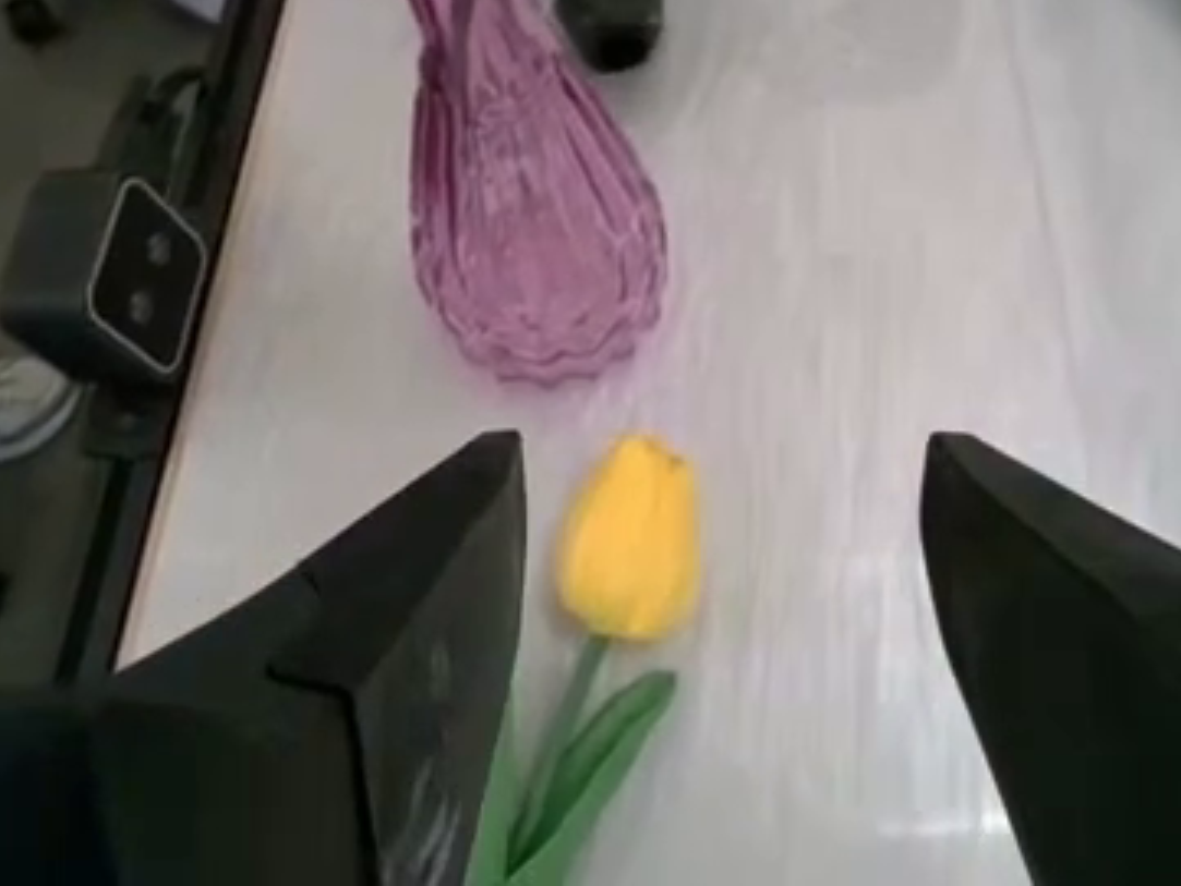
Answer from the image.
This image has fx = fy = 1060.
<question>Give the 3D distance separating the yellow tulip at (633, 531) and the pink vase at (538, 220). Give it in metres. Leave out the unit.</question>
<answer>0.077</answer>
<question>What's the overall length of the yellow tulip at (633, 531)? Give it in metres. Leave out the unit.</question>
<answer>0.047</answer>
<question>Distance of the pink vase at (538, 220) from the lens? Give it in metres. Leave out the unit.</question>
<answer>0.249</answer>
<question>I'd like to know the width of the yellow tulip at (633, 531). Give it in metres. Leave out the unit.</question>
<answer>0.032</answer>
